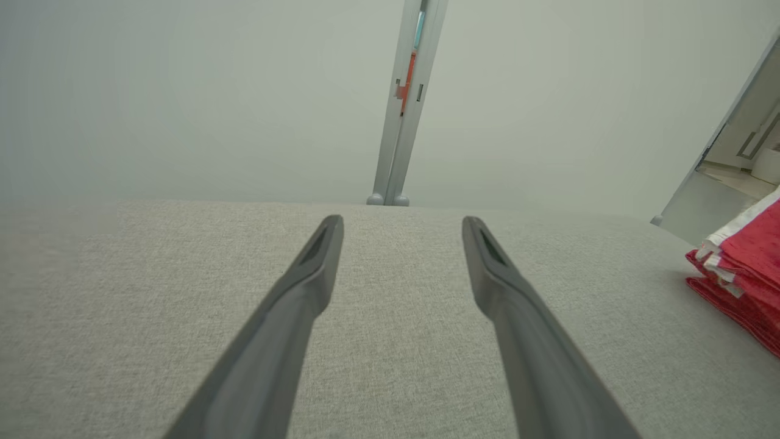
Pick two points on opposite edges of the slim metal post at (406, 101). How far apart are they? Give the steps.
Physical size: about 7.8 cm
Edges: (387, 98), (423, 105)
Apparent size = sqrt((423 - 387)^2 + (105 - 98)^2) = 37 px
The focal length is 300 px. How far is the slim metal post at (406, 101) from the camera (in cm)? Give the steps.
Depth = focal length * physical size / apparent size = 300 * 7.8 / 37 = 63.2 cm
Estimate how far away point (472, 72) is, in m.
0.630
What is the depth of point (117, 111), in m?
0.520
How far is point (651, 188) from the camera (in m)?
0.946
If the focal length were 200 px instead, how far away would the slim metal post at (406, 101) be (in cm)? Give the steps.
Depth = focal length * physical size / apparent size = 200 * 7.8 / 37 = 42.2 cm
